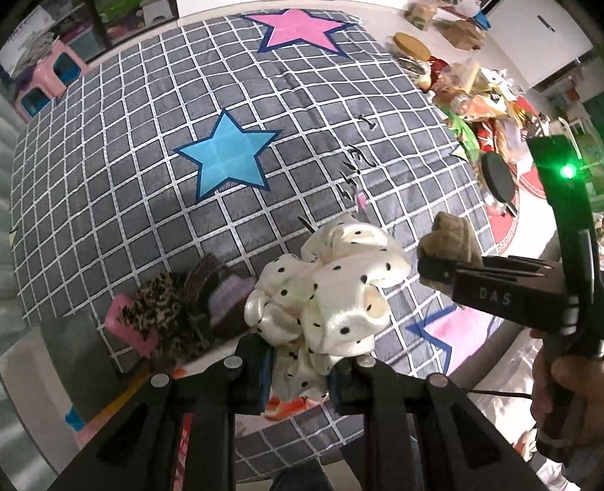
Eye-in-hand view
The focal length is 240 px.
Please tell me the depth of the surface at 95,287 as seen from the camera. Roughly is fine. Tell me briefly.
Approximately 22 centimetres.
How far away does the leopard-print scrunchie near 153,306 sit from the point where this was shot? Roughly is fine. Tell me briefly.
It's roughly 19 centimetres from the lens.
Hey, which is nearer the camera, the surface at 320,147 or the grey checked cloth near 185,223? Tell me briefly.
It's the grey checked cloth near 185,223.
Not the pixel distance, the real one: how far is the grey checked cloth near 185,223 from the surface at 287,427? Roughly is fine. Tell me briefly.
Best guess: 27 centimetres.
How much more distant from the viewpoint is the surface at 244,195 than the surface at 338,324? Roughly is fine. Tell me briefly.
It's 20 centimetres deeper.
